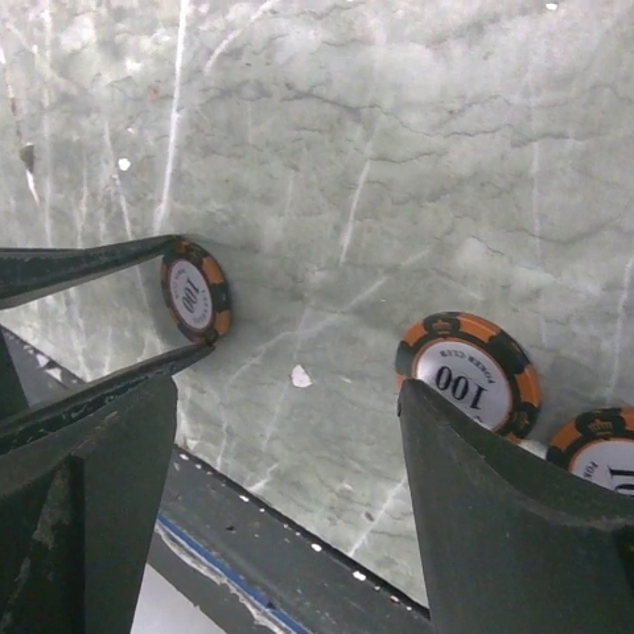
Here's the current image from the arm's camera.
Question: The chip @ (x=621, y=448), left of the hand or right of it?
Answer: Right.

